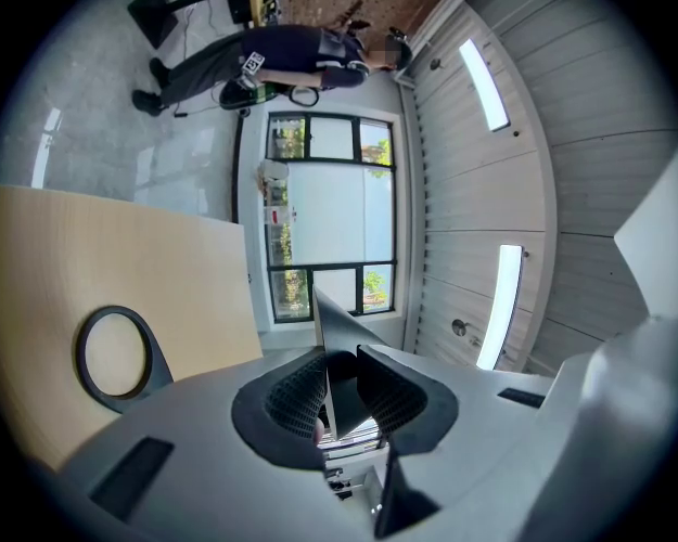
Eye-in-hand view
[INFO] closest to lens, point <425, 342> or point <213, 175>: point <213, 175>
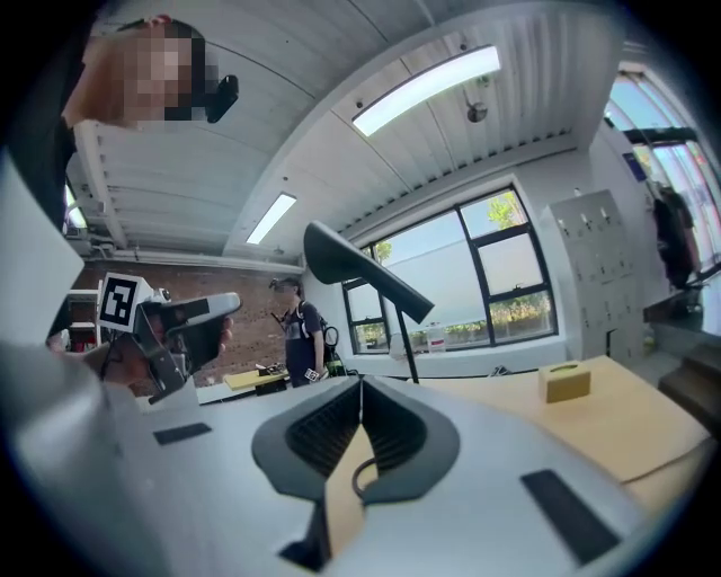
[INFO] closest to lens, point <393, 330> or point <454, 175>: point <454, 175>
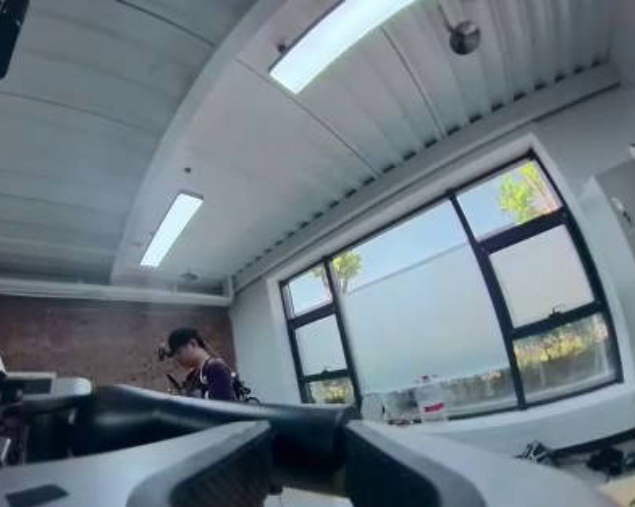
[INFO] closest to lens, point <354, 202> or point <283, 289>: point <354, 202>
